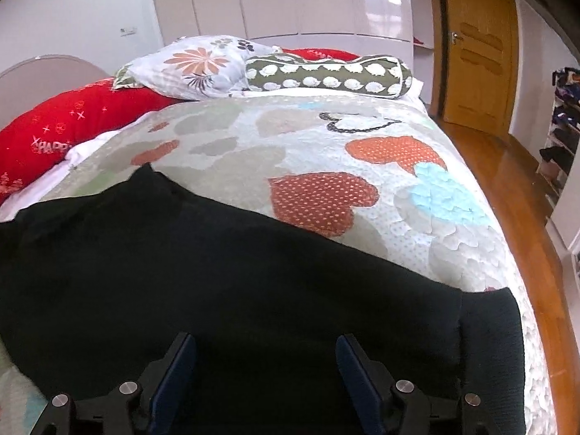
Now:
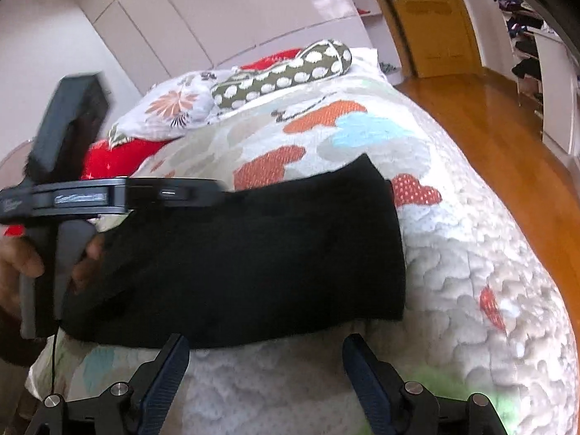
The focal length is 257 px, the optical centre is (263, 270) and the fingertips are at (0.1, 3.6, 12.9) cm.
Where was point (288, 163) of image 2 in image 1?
[356, 206]
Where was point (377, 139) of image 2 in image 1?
[462, 218]
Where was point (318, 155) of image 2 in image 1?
[396, 210]
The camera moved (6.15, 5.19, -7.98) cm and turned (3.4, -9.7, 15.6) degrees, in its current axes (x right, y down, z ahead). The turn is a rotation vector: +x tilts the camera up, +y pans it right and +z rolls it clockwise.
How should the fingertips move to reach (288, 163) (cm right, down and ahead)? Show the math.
In image 1: (356, 206)
Lens distortion: small
Corrected for the turn = (356, 206) rotated by (-3.4, 9.7, -15.6) degrees = (386, 188)
Disparity in x = 386 - 288 = 98 px
Pixels from centre = 386 - 263 = 123 px
Depth = (focal length * move right - pixels from centre * move ahead) / disparity = (257 * 6.15 - 123 * (-7.98)) / 98 = (1580.55 - (-981.54)) / 98 = 2562.09 / 98 = 26.1 cm
Right of the camera ~ 2.6 cm
Down from the camera ~ -11.5 cm
From the fingertips = (right, down, depth) - fingertips = (2.6, -11.5, 26.1) - (0.1, 3.6, 12.9) = (2.5, -15.1, 13.2) cm
Would the fingertips close on that exact spot? no
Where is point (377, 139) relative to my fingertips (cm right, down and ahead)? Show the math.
In image 1: (462, 218)
Lens distortion: too large to triangulate
Depth ~ 22.1 cm
Right of the camera ~ 11.8 cm
Down from the camera ~ -13.5 cm
From the fingertips = (right, down, depth) - fingertips = (11.8, -13.5, 22.1) - (0.1, 3.6, 12.9) = (11.7, -17.1, 9.2) cm
Would the fingertips close on that exact spot? no
